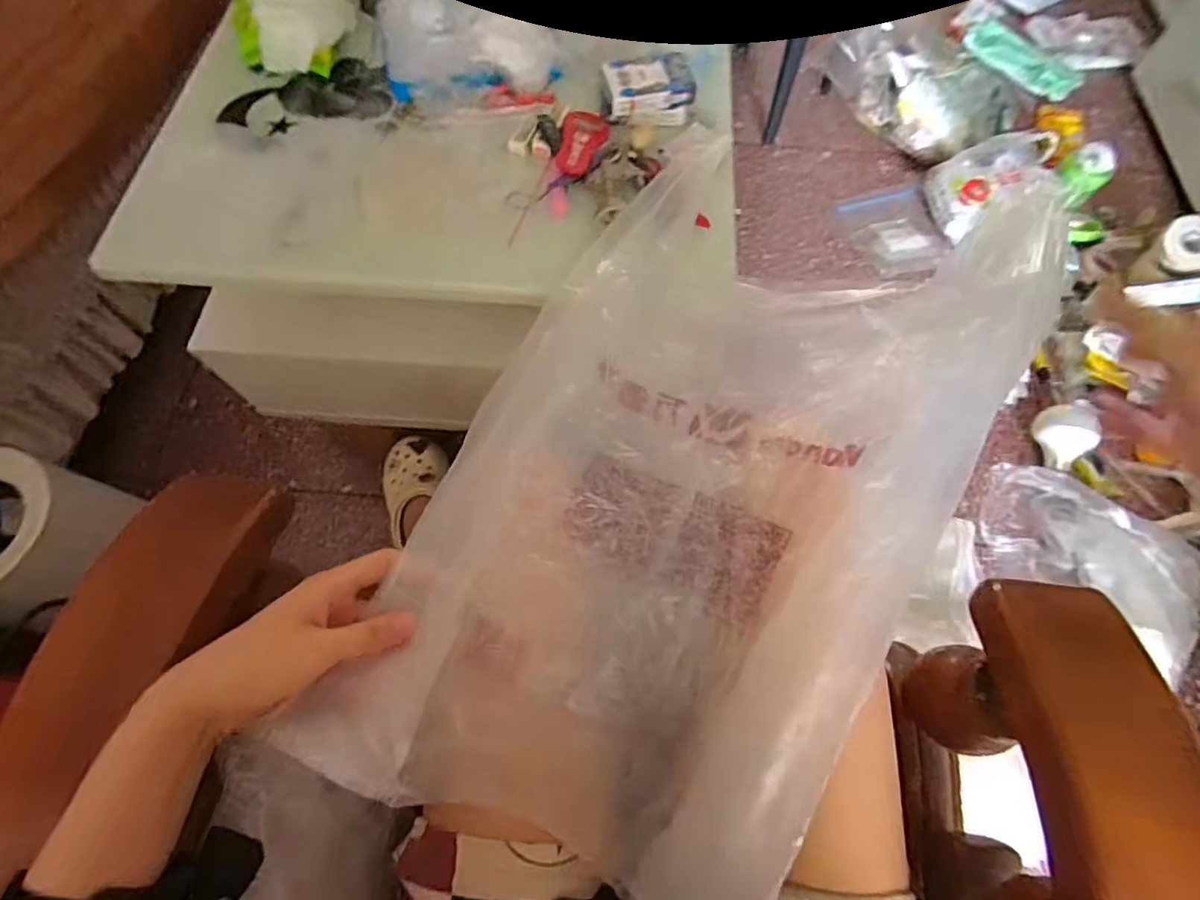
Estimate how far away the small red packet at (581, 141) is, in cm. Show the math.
Edges: (589, 112), (571, 178)
True size ~ 6.9 cm
Size in pixels = sqrt((589 - 571)**2 + (178 - 112)**2) = 68 px
Focal length ~ 570 px
Depth = focal length * true size / size in pixels = 570 * 6.9 / 68 = 57.8 cm
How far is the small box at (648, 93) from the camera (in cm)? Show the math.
Edges: (602, 89), (696, 89)
True size ~ 9.8 cm
Size in pixels = 696 - 602 = 94 px
Depth = focal length * true size / size in pixels = 570 * 9.8 / 94 = 59.4 cm
